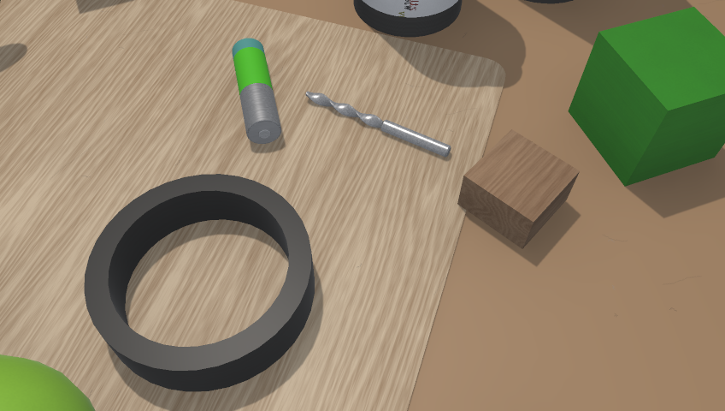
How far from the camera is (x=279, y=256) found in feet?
0.990

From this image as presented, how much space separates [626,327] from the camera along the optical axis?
0.283 metres

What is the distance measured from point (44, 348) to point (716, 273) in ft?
1.003

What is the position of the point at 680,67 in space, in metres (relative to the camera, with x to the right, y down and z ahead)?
(0.148, -0.064, 0.298)

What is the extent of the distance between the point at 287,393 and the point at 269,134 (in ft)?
0.445

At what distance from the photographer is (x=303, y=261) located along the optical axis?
0.273 m

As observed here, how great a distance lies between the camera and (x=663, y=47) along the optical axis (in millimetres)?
306

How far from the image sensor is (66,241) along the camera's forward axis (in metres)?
0.306

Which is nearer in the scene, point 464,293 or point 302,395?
point 302,395

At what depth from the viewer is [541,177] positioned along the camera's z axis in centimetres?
30.0

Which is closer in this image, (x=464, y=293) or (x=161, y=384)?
(x=161, y=384)

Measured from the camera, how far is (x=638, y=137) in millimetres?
307

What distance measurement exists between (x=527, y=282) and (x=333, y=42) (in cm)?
18.8

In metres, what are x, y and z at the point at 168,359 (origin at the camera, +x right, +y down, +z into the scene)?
(-0.075, 0.059, 0.247)

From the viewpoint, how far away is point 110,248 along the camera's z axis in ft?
0.905

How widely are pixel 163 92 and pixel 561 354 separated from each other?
0.827 feet
